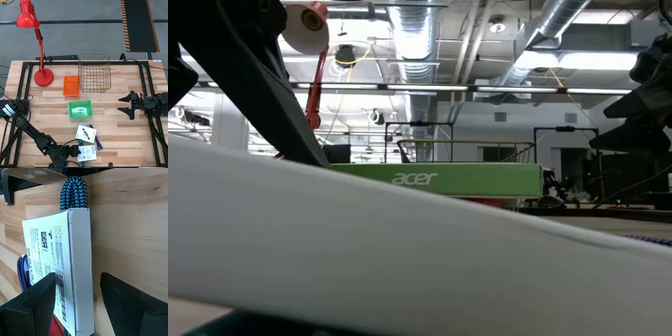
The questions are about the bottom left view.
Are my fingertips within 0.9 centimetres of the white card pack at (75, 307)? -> nope
